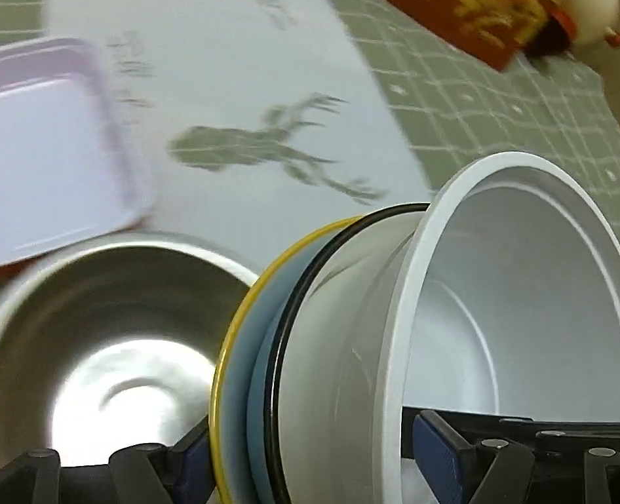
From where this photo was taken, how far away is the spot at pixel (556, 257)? About 16.2 cm from the camera.
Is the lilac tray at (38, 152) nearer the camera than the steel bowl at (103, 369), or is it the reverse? The steel bowl, by the look of it.
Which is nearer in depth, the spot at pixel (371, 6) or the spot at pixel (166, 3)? The spot at pixel (166, 3), by the look of it.
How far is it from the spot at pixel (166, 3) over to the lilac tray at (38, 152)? Estimated: 21.1 cm.
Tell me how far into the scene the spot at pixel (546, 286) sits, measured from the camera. It's roughly 16.8 cm from the lens.
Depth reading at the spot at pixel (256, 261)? 30.7 cm or so.
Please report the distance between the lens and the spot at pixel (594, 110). It's about 65.8 cm away.
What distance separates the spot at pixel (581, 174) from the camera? About 54.3 cm.
